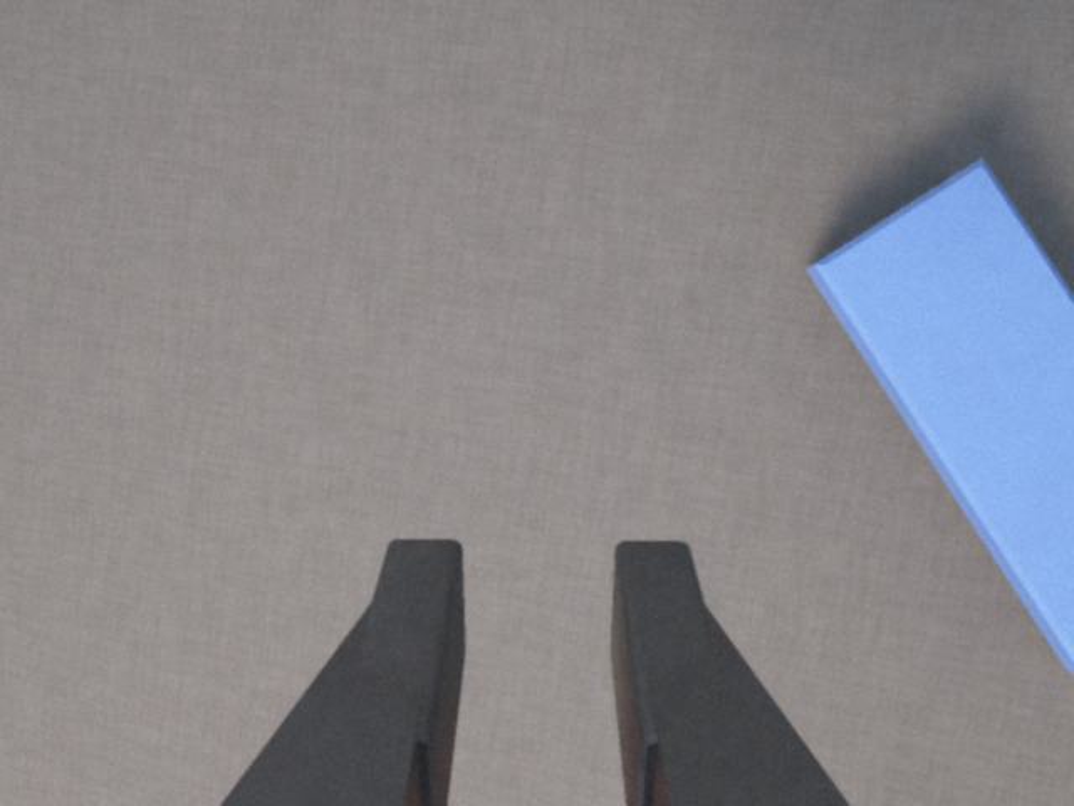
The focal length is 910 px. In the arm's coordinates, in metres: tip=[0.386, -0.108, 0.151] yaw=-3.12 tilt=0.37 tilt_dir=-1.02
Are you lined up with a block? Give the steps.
Block: pixel (977, 371)
Going straight down, the gripper lands at: (638, 444)
Gap right in the image ≈ 0.077 m
Gap up in the image ≈ 0.022 m
Image right, in the arm's axes = (cos(yaw), sin(yaw)) = (cos(-3.12), sin(-3.12)) = (-1.000, -0.022)
Image up, in the arm's axes = (-sin(yaw), cos(yaw)) = (0.022, -1.000)
Move = gap right × image right + gap up × image up = 0.077 × (-1.000, -0.022) + 0.022 × (0.022, -1.000) = (-0.077, -0.024) m
Target = tip + move = (0.386, -0.108) + (-0.077, -0.024) = (0.309, -0.132) m
Length of the move = √((-0.077)² + (-0.024)²) = 0.081 m
Lined up (within 0.02 m)? 0.081 ≥ 0.02, so no
